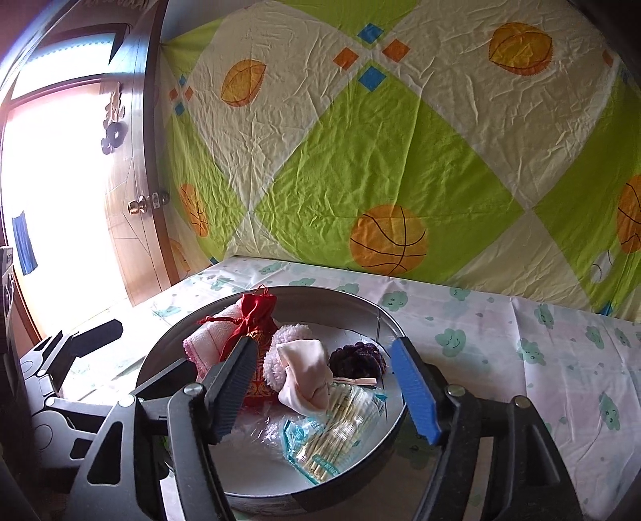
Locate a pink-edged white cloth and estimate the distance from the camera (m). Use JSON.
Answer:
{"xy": [204, 341], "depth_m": 0.218}

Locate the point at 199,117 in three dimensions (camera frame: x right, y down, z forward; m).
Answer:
(-0.327, -0.421, 0.491)

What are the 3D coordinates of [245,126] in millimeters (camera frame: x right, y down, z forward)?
(-169, -326, 447)

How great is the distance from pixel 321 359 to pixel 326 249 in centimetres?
34.9

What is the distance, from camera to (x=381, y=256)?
1.478 ft

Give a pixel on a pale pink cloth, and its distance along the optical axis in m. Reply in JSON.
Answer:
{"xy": [305, 373], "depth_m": 0.163}

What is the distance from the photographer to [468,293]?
389 millimetres

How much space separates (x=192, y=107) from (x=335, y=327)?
67.5 cm

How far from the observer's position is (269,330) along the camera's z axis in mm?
236

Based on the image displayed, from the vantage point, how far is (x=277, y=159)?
1.475 ft

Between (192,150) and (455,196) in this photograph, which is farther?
(192,150)

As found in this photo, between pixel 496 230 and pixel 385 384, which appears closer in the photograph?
pixel 385 384

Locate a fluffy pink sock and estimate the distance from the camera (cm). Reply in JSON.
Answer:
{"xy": [281, 349], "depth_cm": 18.4}

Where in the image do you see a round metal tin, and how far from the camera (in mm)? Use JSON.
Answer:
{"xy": [391, 321], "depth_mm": 243}

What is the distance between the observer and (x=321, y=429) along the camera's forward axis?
0.506 feet

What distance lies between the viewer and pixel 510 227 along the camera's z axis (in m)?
0.32

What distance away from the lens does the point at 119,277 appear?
1.16 metres

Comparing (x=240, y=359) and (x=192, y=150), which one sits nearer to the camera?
(x=240, y=359)

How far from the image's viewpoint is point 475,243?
35.9 cm

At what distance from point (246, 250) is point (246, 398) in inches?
18.87

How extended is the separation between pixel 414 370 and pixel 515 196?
36.9 cm

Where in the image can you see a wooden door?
(132, 200)

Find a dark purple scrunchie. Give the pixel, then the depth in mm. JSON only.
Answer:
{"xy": [359, 359], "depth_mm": 235}
